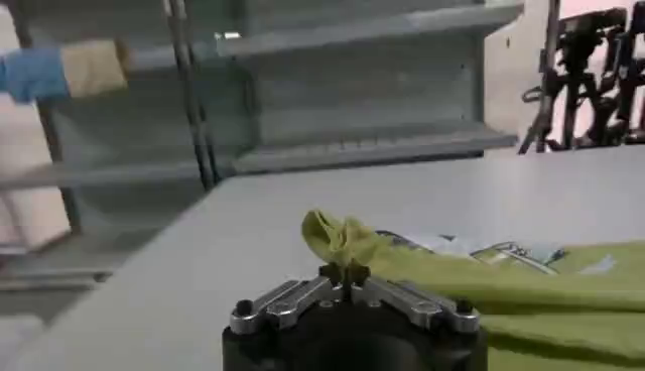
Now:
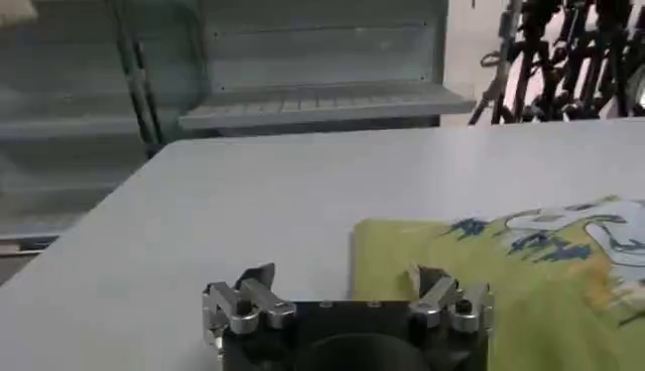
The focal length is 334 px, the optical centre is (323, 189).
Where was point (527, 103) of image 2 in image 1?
[578, 135]
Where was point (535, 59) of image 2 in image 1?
[581, 91]
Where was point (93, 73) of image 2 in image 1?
[163, 127]
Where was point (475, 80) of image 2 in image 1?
[517, 115]
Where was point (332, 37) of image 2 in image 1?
[372, 85]
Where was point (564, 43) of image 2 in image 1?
[611, 73]
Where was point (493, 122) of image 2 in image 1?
[538, 151]
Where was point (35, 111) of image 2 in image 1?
[116, 161]
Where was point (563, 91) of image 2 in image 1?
[618, 121]
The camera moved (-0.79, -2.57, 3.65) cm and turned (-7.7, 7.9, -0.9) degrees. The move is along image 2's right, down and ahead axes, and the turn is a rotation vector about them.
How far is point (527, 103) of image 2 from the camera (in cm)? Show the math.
In image 1: (578, 135)
Lens distortion: small
Without the rotation = (578, 135) rotated by (7.7, -7.9, 0.9) degrees = (519, 98)
Shift in x = 519 - 527 = -8 px, too small to triangulate
Depth ≈ 117.6 cm
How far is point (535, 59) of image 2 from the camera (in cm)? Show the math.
In image 1: (581, 91)
Lens distortion: small
Without the rotation = (581, 91) rotated by (7.7, -7.9, 0.9) degrees = (526, 55)
Shift in x = 526 - 535 = -9 px, too small to triangulate
Depth ≈ 109.2 cm
